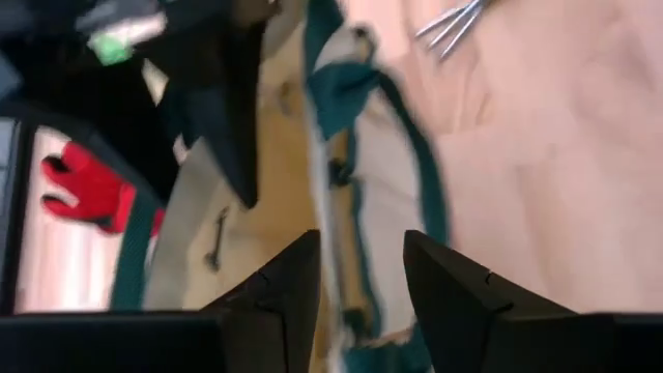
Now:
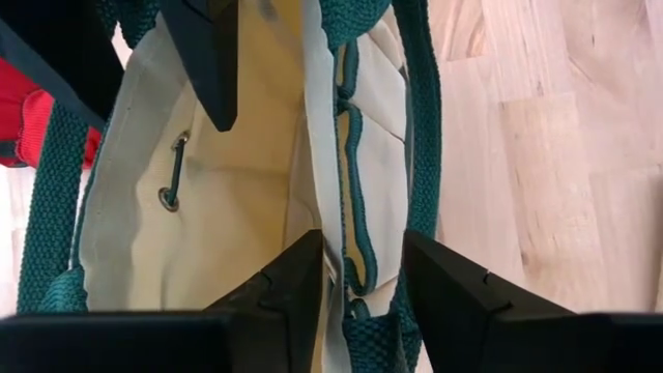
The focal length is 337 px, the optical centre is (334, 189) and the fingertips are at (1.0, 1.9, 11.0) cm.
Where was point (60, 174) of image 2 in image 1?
[137, 243]
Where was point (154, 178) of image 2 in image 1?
[201, 245]
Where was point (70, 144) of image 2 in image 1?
[145, 223]
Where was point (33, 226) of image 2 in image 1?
[117, 281]
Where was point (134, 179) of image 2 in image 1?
[185, 246]
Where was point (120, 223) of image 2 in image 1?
[174, 280]
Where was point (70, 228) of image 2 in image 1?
[141, 286]
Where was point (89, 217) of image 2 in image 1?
[153, 275]
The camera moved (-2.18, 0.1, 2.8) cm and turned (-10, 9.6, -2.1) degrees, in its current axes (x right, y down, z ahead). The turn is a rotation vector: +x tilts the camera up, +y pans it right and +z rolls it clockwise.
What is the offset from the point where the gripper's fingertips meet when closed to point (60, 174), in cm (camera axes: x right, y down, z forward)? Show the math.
In image 1: (137, 243)
Lens distortion: small
Corrected for the turn = (137, 243) rotated by (10, -9.6, 2.1) degrees = (54, 177)
Shift in x = 54 − 60 = -6 px, too small to triangulate
Depth by eye ≈ 10.2 cm
Right of the camera = (x − centre x) × depth ÷ focal length = (60 − 334) × 10.2 ÷ 337 = -8.3 cm
Down from the camera = (y − centre y) × depth ÷ focal length = (174 − 189) × 10.2 ÷ 337 = -0.5 cm
Offset = (right, down, depth) − fingertips = (-8.3, -0.5, 10.2) − (1.0, 1.9, 11.0) = (-9.3, -2.4, -0.8) cm
If I closed now, would that point be between the fingertips? no
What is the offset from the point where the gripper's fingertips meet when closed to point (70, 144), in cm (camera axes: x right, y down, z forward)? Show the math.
In image 1: (145, 223)
Lens distortion: small
Corrected for the turn = (145, 223) rotated by (10, -9.6, 2.1) degrees = (62, 156)
Shift in y = 156 − 144 = 12 px
Pixels from centre = 156 − 189 = -33 px
Depth = (focal length × move down − pixels from centre × move ahead) ÷ shift = (337 × 0.1 − (-33) × 2.8) ÷ 12 = (33.7 − (-92.4)) ÷ 12 = 126.1 ÷ 12 = 10.5 cm
Right of the camera = (x − centre x) × depth ÷ focal length = (70 − 334) × 10.5 ÷ 337 = -8.2 cm
Down from the camera = (y − centre y) × depth ÷ focal length = (144 − 189) × 10.5 ÷ 337 = -1.4 cm
Offset = (right, down, depth) − fingertips = (-8.2, -1.4, 10.5) − (1.0, 1.9, 11.0) = (-9.2, -3.3, -0.5) cm
If I closed now, would that point be between the fingertips? no
